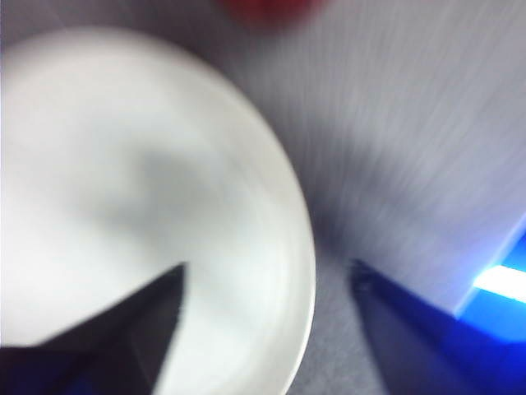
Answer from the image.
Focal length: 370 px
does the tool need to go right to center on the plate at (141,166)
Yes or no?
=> No.
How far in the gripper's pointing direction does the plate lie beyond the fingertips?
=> 74 mm.
